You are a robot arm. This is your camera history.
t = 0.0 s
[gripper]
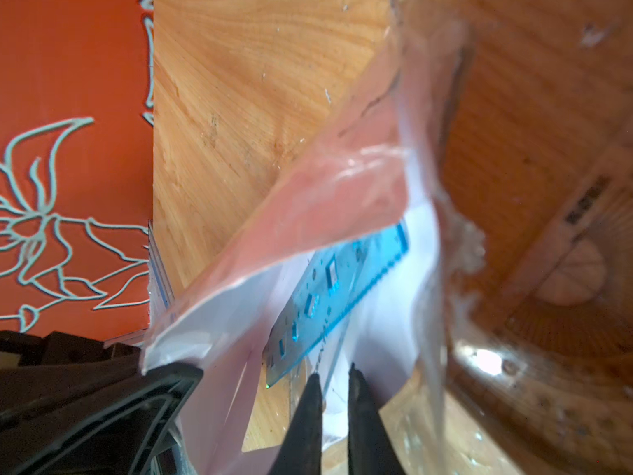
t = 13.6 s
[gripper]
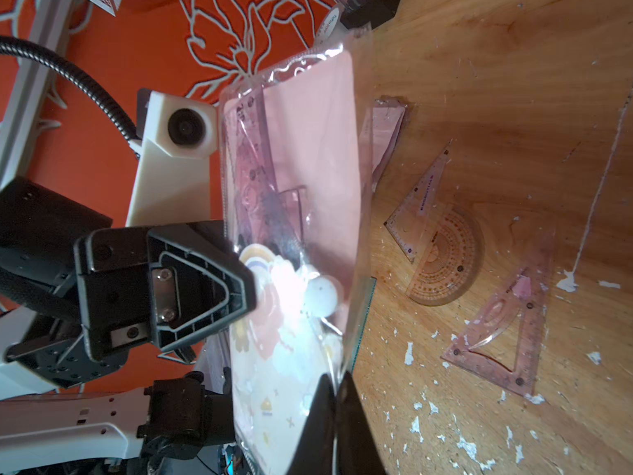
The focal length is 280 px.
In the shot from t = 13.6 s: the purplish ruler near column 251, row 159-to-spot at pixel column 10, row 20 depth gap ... 31.4 cm
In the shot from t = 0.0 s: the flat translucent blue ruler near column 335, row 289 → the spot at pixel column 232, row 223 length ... 14.2 cm
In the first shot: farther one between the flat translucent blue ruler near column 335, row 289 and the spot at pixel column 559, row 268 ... The flat translucent blue ruler near column 335, row 289
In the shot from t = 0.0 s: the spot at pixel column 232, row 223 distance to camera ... 22.3 cm
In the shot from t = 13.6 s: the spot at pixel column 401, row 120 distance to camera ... 35.6 cm
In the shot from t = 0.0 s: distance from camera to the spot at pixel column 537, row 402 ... 7.2 cm
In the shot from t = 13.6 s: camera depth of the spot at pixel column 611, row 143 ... 17.7 cm
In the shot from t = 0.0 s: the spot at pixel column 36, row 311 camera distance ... 52.3 cm
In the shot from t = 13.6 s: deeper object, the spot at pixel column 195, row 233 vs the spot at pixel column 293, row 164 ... The spot at pixel column 195, row 233
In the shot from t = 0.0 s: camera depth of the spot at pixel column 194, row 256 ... 31.8 cm
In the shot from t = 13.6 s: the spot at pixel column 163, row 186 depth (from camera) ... 16.6 cm
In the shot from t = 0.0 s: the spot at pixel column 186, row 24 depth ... 25.8 cm
